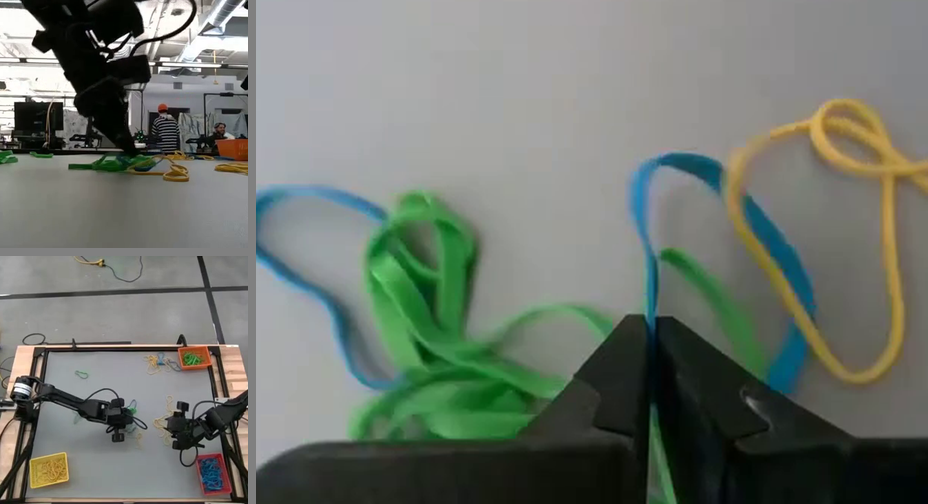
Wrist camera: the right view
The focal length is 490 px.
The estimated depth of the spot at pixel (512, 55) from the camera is 0.149 m.
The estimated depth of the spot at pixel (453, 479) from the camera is 0.036 m.
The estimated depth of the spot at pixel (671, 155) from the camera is 0.136 m.
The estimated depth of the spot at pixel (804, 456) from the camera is 0.040 m.
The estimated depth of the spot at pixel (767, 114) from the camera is 0.136 m.
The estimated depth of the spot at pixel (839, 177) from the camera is 0.130 m.
